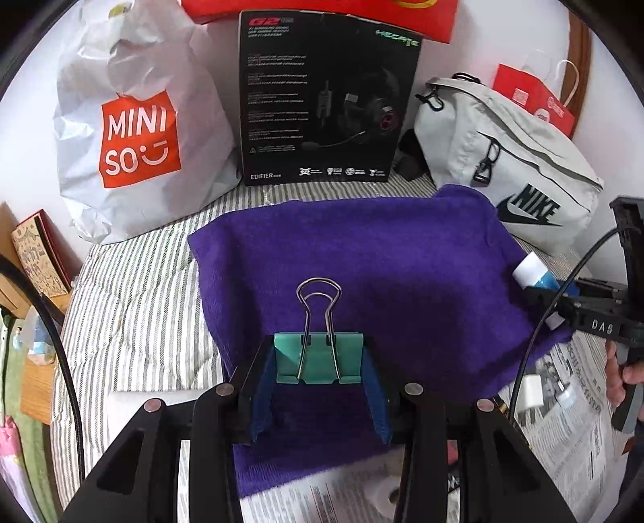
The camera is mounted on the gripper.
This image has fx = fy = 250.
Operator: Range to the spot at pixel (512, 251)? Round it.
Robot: The spot at pixel (512, 251) sits 24 cm from the camera.
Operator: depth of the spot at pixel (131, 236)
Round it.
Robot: The depth of the spot at pixel (131, 236) is 23 cm.
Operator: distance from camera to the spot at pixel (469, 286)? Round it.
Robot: The depth at the spot at pixel (469, 286) is 22 cm.
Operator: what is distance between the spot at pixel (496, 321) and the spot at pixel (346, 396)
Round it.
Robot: Taking depth into account, the spot at pixel (496, 321) and the spot at pixel (346, 396) are 17 cm apart.
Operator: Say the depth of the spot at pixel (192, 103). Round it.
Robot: In camera coordinates, the spot at pixel (192, 103) has a depth of 15 cm.
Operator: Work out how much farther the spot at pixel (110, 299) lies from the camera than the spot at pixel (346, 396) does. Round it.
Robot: How much farther the spot at pixel (110, 299) is than the spot at pixel (346, 396) from the camera: 3 cm.
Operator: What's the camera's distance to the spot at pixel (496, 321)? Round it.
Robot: The camera is separated from the spot at pixel (496, 321) by 20 cm.
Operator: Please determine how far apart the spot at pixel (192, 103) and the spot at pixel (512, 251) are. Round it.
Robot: The estimated distance from the spot at pixel (512, 251) to the spot at pixel (192, 103) is 38 cm.
